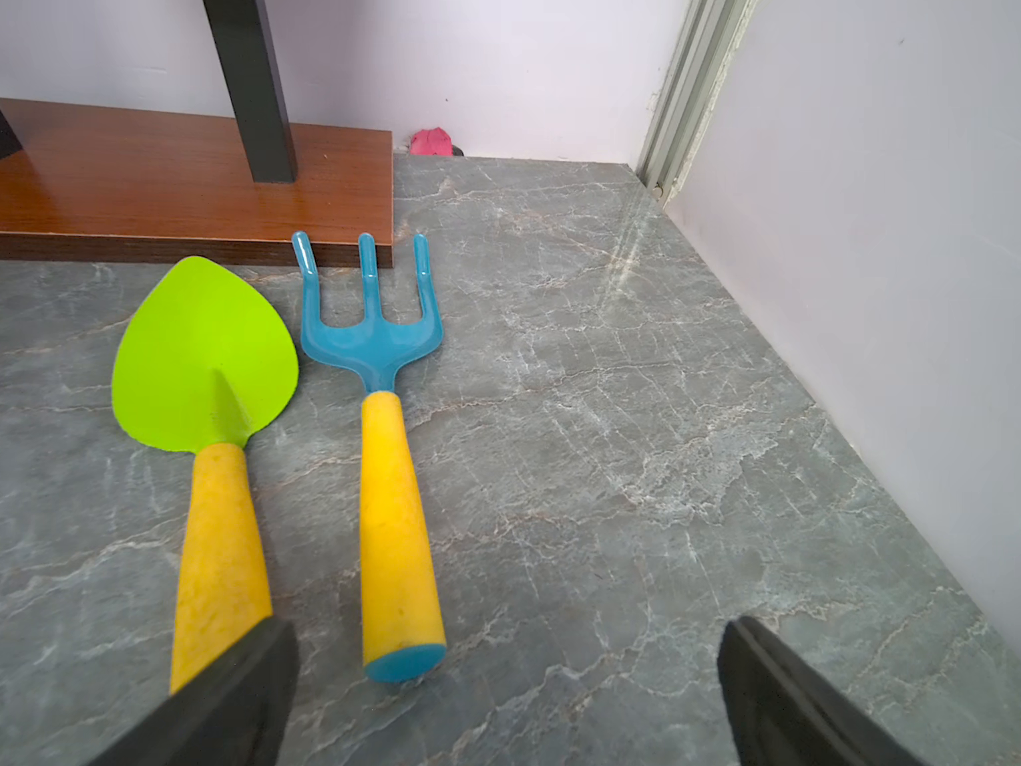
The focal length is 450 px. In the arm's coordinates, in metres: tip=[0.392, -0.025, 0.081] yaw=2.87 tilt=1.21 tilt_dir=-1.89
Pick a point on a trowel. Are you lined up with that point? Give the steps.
Trowel: pixel (206, 360)
Where the gripper would land if it went straight down: (473, 715)
Gap right in the image ≈ -0.131 m
Gap up in the image ≈ 0.122 m
Image right, in the arm's axes = (cos(yaw), sin(yaw)) = (cos(2.87), sin(2.87)) = (-0.963, 0.268)
Image up, in the arm's axes = (-sin(yaw), cos(yaw)) = (-0.268, -0.963)
Move = gap right × image right + gap up × image up = -0.131 × (-0.963, 0.268) + 0.122 × (-0.268, -0.963) = (0.093, -0.153) m
Goal = tip + move = (0.392, -0.025) + (0.093, -0.153) = (0.485, -0.178) m
Distance to move = √(0.093² + (-0.153)²) = 0.179 m
Lined up (within 0.02 m)? 0.179 ≥ 0.02, so no
